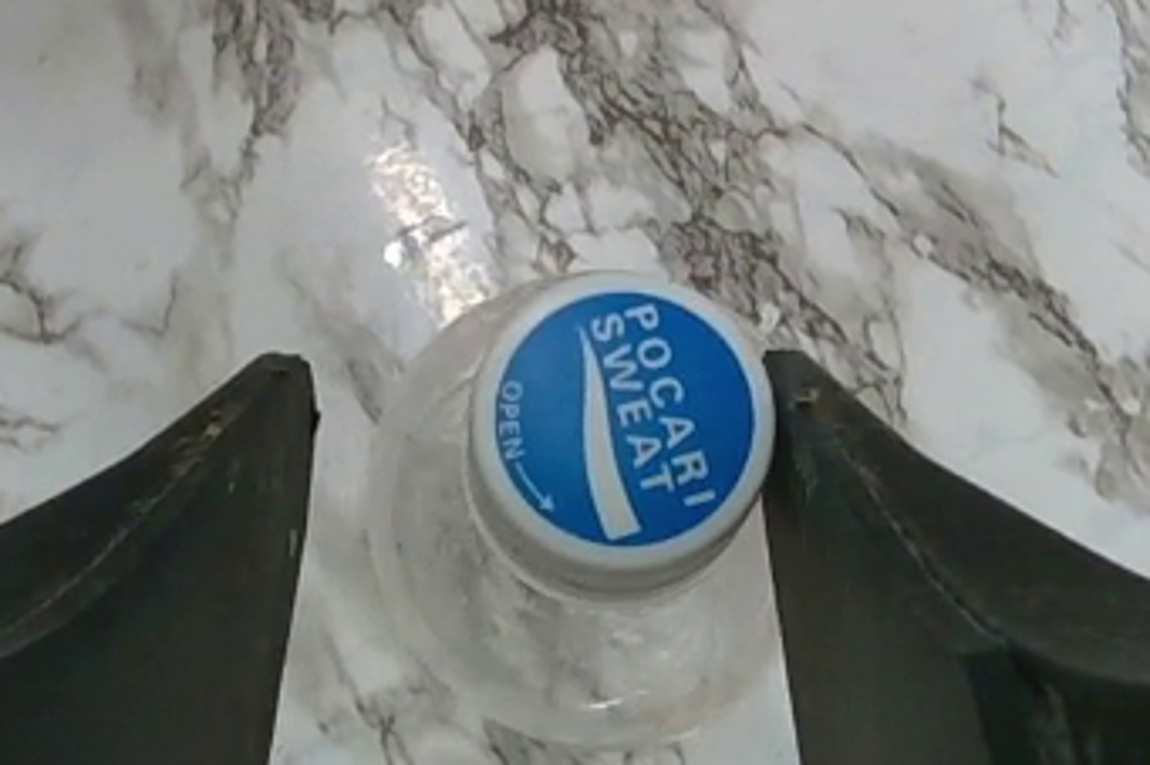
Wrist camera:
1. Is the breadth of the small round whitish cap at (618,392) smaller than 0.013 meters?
Nope
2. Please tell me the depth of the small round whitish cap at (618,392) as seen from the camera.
It's 0.128 meters away.
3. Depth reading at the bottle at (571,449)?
About 0.127 meters from the camera.
